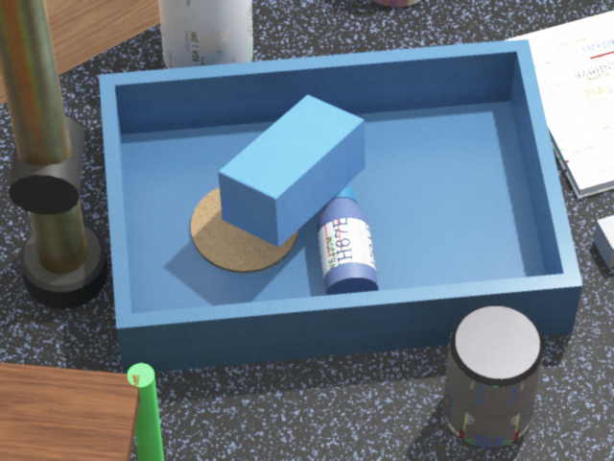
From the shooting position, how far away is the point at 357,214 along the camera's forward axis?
178.3cm

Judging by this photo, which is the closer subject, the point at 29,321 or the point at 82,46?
the point at 29,321

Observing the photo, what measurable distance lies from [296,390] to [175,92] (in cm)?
29.3

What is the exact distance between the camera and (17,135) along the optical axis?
63.33 inches

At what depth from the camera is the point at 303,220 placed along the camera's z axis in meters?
1.76

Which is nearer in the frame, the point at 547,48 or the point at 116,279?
the point at 116,279

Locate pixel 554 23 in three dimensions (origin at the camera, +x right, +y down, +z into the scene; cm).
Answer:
(23.2, -19.3, 195.8)

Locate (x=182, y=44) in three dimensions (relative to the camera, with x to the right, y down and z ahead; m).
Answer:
(-0.110, -0.165, 1.862)

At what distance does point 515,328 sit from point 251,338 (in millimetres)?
223

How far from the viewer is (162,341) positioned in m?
1.71

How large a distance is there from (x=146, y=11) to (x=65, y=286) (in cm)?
143.5

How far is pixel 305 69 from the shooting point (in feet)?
6.01

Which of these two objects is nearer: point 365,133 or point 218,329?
point 218,329

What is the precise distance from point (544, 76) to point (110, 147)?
1.337 feet

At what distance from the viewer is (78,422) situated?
1503 mm

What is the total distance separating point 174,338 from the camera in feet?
5.59

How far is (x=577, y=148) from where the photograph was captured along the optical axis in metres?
1.86
